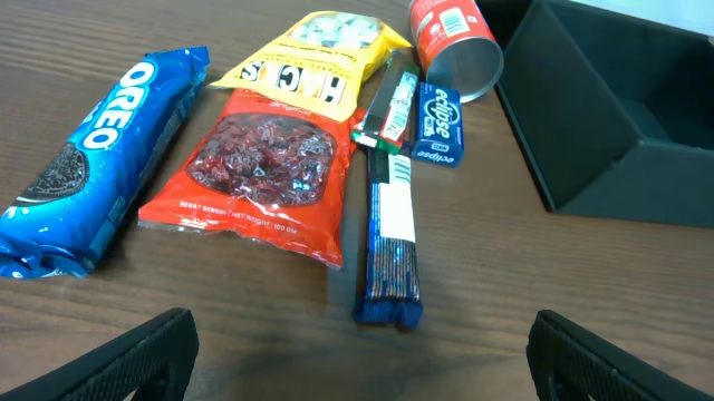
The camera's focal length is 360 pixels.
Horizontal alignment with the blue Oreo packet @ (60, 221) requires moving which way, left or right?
Left.
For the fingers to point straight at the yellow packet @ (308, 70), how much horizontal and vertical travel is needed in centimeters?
Correction is 3.9 cm left and 4.0 cm up.
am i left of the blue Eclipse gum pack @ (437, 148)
yes
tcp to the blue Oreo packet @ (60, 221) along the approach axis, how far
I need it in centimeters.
Around 7.6 cm to go.
